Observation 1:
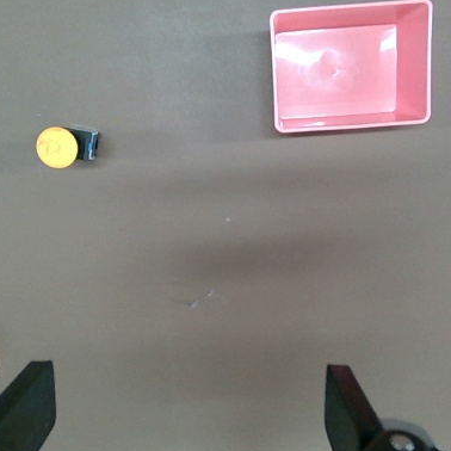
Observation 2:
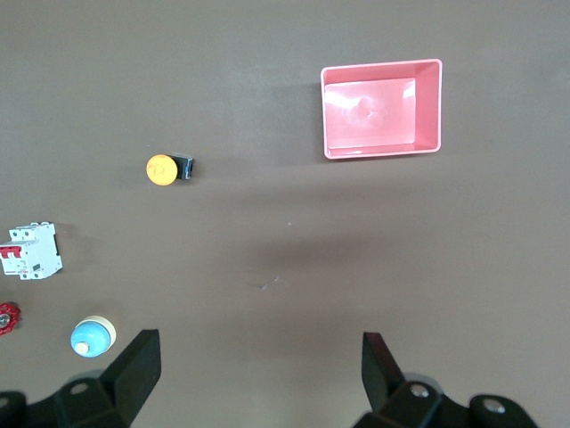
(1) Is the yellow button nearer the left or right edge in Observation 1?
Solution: Left.
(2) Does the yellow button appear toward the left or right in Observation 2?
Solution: Left.
